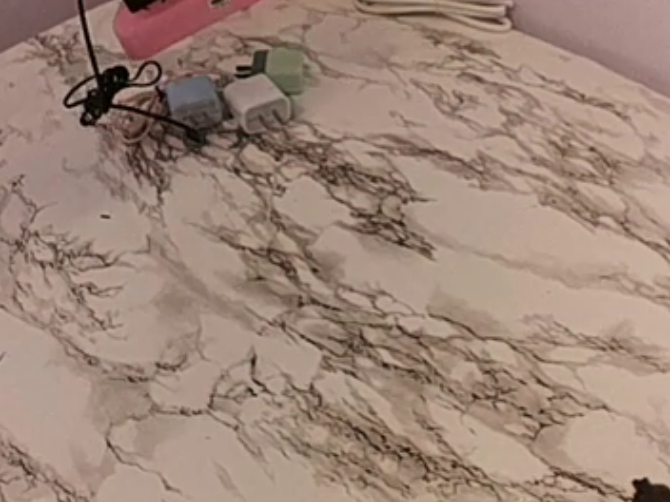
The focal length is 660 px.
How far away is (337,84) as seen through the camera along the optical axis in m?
0.579

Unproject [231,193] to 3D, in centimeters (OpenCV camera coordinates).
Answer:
(-7.7, -4.3, 48.1)

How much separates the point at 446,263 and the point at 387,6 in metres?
0.360

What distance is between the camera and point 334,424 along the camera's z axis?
34.8 cm

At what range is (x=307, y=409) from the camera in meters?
0.355

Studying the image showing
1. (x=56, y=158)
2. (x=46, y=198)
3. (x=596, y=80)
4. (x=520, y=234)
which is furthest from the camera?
(x=596, y=80)

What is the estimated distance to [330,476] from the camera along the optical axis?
327mm

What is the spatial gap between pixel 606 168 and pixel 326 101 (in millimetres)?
243

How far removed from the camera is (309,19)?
67.2 centimetres

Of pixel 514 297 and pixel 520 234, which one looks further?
pixel 520 234

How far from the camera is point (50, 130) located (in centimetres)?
54.8

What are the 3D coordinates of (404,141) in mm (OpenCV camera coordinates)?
(56, -87, 517)

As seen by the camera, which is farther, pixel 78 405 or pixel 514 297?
pixel 514 297

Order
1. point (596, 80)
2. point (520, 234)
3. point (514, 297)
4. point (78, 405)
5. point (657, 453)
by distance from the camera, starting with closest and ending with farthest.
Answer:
point (657, 453), point (78, 405), point (514, 297), point (520, 234), point (596, 80)

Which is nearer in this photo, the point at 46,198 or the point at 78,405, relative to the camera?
the point at 78,405

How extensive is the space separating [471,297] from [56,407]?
261mm

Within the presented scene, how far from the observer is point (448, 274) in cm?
42.0

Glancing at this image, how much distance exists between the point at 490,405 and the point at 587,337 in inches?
3.18

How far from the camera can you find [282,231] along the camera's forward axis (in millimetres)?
452

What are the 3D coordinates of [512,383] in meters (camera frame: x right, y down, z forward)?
(0.102, 0.076, 0.363)

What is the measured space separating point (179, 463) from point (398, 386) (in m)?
0.128

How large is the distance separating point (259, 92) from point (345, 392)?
273 mm

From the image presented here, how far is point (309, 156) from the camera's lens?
50.8cm
